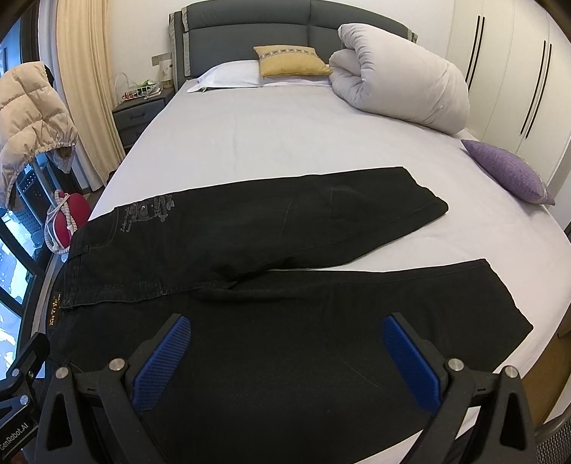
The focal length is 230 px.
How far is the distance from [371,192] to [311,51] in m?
1.473

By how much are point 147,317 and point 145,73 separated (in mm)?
2044

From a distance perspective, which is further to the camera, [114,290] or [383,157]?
[383,157]

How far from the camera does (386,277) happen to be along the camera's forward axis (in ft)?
0.972

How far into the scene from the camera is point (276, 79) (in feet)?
3.894

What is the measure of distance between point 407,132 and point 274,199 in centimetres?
68.1

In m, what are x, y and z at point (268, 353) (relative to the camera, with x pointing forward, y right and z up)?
(0.222, -0.018, -0.126)

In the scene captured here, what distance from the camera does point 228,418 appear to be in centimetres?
17.0

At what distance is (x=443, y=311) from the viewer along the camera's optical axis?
25.7 cm

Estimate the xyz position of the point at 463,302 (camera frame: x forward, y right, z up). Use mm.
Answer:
(265, 265, -101)

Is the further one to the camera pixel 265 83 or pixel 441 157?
pixel 265 83

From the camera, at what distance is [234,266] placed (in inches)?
11.14

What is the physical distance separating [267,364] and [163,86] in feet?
6.797

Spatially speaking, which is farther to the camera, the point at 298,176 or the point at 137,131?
the point at 137,131

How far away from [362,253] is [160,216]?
0.332m

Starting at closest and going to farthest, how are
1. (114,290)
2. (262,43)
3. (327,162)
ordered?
(114,290) < (327,162) < (262,43)

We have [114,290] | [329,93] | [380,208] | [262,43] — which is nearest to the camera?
[114,290]

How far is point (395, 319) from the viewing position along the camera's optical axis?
3.79 inches

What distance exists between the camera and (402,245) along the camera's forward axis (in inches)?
13.84

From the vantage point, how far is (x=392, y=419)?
0.551ft

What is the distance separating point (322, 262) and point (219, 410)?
0.222m

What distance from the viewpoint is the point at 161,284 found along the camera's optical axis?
0.266 metres

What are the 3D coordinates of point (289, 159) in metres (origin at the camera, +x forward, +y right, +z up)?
(0.536, 0.008, 0.170)
